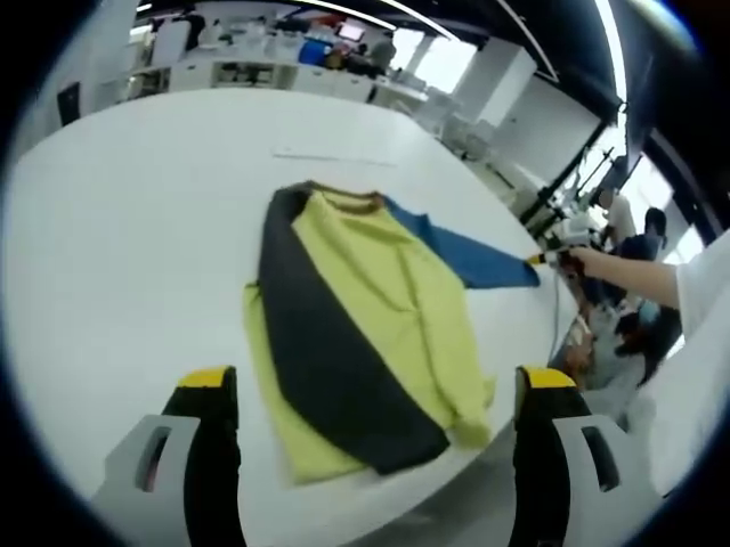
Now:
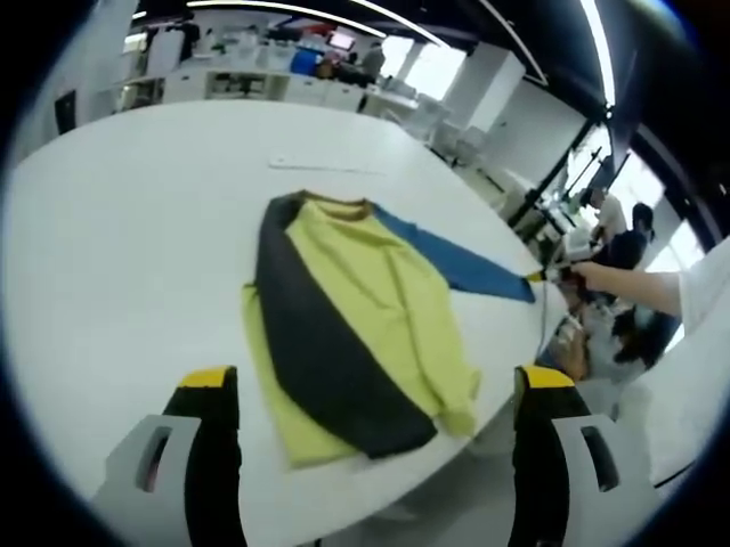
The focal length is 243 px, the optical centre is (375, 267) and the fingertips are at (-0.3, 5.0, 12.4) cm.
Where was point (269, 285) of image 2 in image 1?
[273, 284]
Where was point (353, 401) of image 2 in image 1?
[361, 412]
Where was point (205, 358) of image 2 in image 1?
[205, 359]
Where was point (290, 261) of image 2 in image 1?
[296, 258]
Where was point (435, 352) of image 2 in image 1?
[449, 359]
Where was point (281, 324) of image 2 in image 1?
[285, 326]
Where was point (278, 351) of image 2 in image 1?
[281, 355]
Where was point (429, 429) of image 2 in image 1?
[441, 441]
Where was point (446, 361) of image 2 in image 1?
[461, 369]
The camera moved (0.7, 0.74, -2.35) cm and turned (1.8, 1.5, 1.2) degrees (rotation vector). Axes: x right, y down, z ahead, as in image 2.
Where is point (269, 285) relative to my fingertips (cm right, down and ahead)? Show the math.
Match in image 1: (273, 284)
Lens distortion: small
Corrected for the turn = (273, 284) rotated by (-1.8, -1.5, -1.2) degrees = (266, 294)
Shift in y = 294 - 285 = 9 px, too small to triangulate
Estimated depth ≈ 25.5 cm
Right of the camera ≈ -11.9 cm
Down from the camera ≈ 2.0 cm
Offset = (right, down, depth) - fingertips = (-11.9, 2.0, 25.5) - (-0.3, 5.0, 12.4) = (-11.6, -3.0, 13.1) cm
Would closing now pinch that exact spot? no
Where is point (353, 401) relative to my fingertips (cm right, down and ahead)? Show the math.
Match in image 1: (361, 412)
Lens distortion: too large to triangulate
Estimated depth ≈ 21.3 cm
Right of the camera ≈ -2.2 cm
Down from the camera ≈ 13.3 cm
Offset = (right, down, depth) - fingertips = (-2.2, 13.3, 21.3) - (-0.3, 5.0, 12.4) = (-1.9, 8.3, 8.9) cm
Would closing now pinch that exact spot? no
